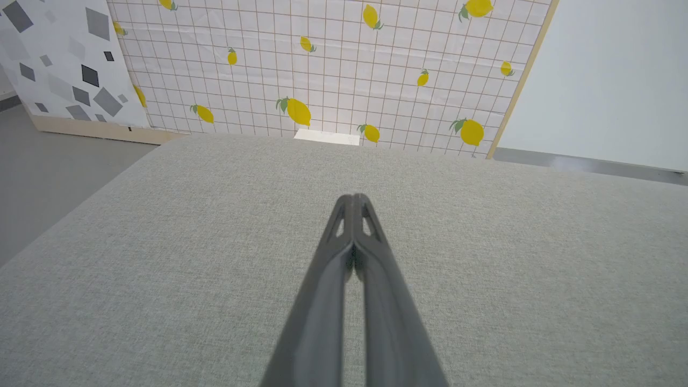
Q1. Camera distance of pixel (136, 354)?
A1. 15.9 centimetres

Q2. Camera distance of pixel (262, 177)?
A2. 32.2 centimetres

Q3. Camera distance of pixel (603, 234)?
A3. 26.8 centimetres

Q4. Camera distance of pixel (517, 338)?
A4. 17.8 centimetres

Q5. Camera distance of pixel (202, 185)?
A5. 30.5 centimetres

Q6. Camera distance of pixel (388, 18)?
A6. 71.8 centimetres

